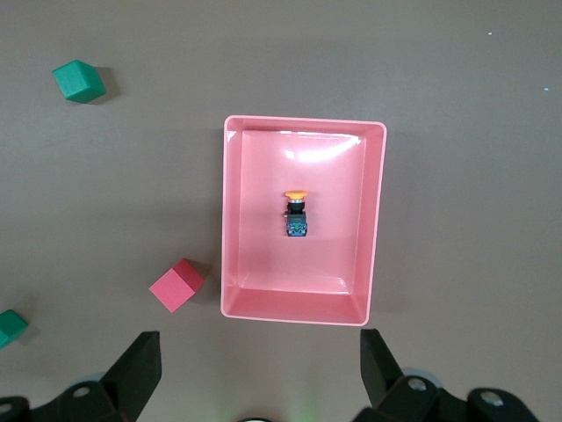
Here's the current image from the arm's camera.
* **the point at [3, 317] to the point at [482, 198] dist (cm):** 93.6
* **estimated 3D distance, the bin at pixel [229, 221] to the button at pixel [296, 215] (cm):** 11.5
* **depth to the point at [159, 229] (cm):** 64.2
